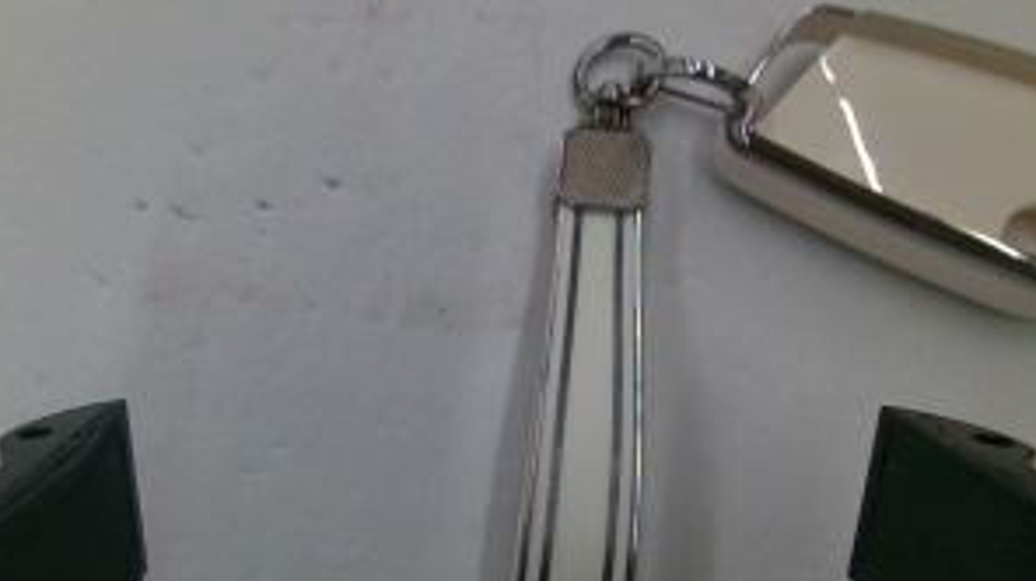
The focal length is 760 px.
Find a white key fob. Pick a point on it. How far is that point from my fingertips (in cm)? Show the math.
Where the fingertips would meet: pixel (484, 442), depth ≈ 11.4 cm
White key fob: pixel (943, 166), depth ≈ 12.8 cm
Forward = object depth - fingertip depth = 12.8 - 11.4 = 1.4 cm
Right of the fingertips ≈ 7.9 cm
Down from the fingertips ≈ -4.6 cm
Total distance = sqrt(forward^2 + right^2 + down^2) = sqrt(1.4^2 + 7.9^2 + (-4.6)^2) = 9.2 cm
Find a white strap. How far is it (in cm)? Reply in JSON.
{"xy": [586, 463], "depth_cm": 12.6}
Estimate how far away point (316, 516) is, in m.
0.137
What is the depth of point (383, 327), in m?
0.143
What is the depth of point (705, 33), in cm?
14.9
